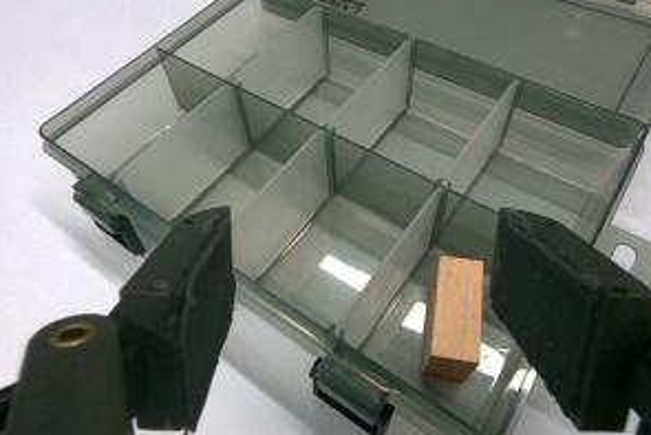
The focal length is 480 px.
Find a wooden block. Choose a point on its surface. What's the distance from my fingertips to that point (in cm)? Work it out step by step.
Where the fingertips would meet: pixel (361, 239), depth: about 11.2 cm
Wooden block: pixel (455, 314), depth: about 15.2 cm
Ahead = object depth - fingertip depth = 15.2 - 11.2 = 4.0 cm
Right of the fingertips: about 3.3 cm
Down from the fingertips: about 2.6 cm
Straight-line distance = sqrt(ahead^2 + right^2 + down^2) = sqrt(4.0^2 + 3.3^2 + 2.6^2) = 5.8 cm
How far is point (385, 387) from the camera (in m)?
0.127
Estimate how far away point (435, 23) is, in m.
0.278
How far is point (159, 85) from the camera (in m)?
0.223
